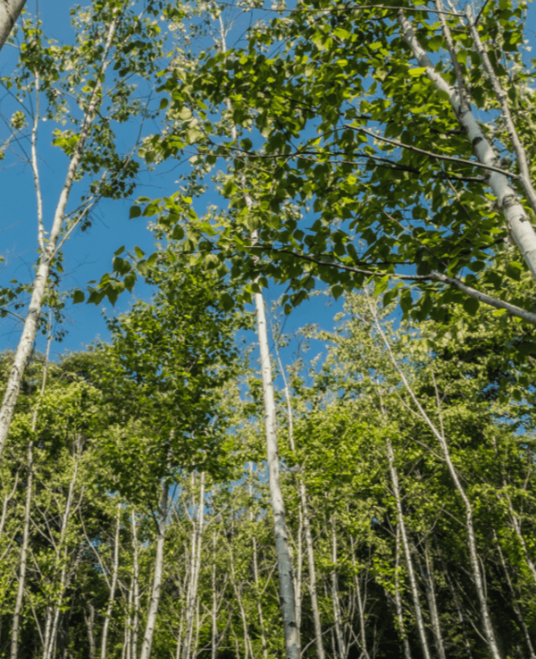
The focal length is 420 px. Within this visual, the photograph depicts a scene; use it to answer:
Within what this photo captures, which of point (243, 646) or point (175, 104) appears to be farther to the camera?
point (243, 646)

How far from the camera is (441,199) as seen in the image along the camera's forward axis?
9.87ft

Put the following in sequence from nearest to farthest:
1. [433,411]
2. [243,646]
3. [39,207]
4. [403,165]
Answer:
[403,165] → [39,207] → [433,411] → [243,646]

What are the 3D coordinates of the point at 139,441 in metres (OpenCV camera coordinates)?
(-2.46, 2.14, 7.97)

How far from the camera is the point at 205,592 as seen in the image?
73.3 feet

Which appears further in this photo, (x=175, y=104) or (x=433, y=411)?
(x=433, y=411)

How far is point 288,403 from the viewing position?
12914mm

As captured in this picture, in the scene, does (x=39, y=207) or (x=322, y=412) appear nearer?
(x=39, y=207)

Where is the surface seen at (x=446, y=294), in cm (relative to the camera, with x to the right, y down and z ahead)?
(125, -24, 292)

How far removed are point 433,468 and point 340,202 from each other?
19402 millimetres

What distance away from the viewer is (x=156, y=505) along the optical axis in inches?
313

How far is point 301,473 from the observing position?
10.9 metres

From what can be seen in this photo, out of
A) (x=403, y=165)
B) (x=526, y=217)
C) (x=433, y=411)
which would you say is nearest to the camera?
(x=526, y=217)

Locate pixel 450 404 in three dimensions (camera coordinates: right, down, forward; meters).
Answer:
(8.33, 3.42, 18.98)

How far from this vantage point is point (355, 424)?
12789 mm

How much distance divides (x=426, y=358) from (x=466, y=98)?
13133mm

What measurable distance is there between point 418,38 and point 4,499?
53.6 ft

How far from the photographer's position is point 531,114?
16.3 ft

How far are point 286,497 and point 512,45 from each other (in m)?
11.4

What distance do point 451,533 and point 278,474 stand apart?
1617cm

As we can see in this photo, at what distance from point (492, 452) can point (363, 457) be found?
16.3ft

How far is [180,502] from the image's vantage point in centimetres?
1631

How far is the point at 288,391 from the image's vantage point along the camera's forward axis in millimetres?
13938
